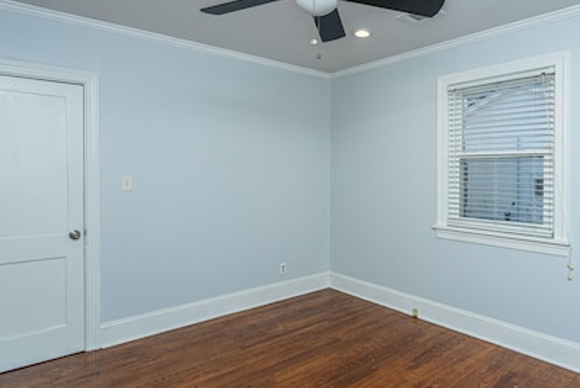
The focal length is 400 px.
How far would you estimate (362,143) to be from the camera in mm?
4384

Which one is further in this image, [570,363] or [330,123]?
[330,123]

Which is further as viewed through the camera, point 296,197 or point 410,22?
point 296,197

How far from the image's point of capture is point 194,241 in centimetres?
398

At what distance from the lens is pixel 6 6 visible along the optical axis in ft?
10.2

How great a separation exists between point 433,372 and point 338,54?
9.77ft

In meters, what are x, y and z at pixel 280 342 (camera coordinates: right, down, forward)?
(-0.04, 1.24, 3.46)

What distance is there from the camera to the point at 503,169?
3.08m

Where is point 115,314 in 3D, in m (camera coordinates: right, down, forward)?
(-1.40, 0.99, 3.64)

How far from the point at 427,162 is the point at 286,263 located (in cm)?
195

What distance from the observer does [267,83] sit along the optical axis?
14.2ft

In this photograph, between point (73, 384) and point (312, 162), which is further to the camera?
point (312, 162)

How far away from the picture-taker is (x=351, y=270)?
4.59m

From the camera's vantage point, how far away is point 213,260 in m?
4.09

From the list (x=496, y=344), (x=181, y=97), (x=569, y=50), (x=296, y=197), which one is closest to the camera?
(x=569, y=50)

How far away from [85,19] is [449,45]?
303 centimetres

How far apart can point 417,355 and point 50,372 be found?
269 centimetres

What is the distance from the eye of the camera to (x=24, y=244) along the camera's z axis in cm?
331

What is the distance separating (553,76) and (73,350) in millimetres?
4293

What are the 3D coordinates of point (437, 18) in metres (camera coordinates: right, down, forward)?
(1.14, -1.35, 2.83)

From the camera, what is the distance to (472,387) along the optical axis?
2.55 m

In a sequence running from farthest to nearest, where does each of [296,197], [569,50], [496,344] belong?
[296,197] → [496,344] → [569,50]

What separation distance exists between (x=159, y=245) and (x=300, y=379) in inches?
70.0
